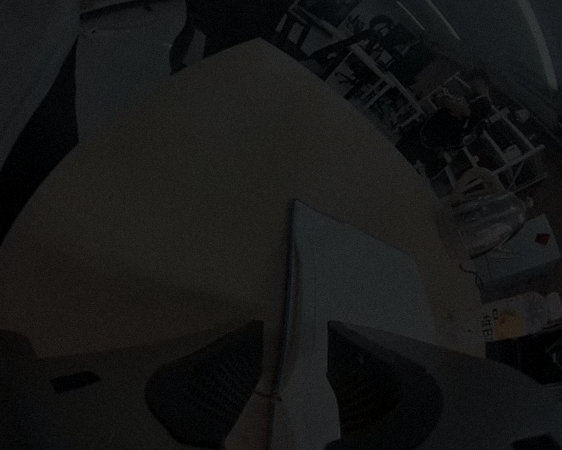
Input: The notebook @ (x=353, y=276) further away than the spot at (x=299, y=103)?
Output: no
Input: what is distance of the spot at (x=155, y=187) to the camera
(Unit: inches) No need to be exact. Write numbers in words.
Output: five inches
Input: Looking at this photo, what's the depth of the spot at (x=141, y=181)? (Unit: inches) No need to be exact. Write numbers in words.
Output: five inches
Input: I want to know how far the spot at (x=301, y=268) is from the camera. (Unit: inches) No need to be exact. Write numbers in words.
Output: six inches
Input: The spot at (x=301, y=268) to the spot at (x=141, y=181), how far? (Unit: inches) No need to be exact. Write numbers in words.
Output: five inches
